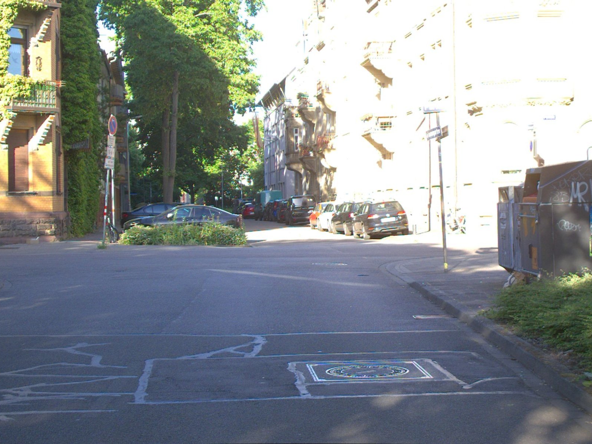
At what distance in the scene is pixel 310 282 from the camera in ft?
71.1

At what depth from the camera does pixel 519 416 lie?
29.4 ft

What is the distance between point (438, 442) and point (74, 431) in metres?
2.39

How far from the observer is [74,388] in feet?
33.7

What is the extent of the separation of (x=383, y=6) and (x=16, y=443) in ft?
199

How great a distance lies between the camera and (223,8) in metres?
62.1

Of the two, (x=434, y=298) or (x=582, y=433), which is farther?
(x=434, y=298)

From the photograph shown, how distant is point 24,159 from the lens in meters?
41.6

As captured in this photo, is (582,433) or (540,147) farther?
(540,147)

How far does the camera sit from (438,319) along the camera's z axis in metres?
15.7

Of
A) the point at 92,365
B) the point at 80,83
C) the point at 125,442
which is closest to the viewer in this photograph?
the point at 125,442

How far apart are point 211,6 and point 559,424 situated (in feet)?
194

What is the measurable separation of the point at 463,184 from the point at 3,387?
39111 millimetres

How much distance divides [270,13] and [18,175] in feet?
85.1

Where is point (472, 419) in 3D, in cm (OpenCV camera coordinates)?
(123, 137, 883)

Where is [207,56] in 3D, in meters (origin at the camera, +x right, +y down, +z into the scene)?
(-4.40, -8.17, 62.90)

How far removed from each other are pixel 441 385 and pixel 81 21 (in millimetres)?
38288

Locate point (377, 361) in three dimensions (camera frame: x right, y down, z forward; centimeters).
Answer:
(76, 129, 1182)

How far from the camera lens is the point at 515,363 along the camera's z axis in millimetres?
11582

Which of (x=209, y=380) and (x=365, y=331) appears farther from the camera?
(x=365, y=331)

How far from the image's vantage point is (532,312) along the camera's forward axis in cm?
1337

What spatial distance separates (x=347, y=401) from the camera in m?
9.61

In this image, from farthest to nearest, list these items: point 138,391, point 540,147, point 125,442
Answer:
point 540,147 > point 138,391 > point 125,442
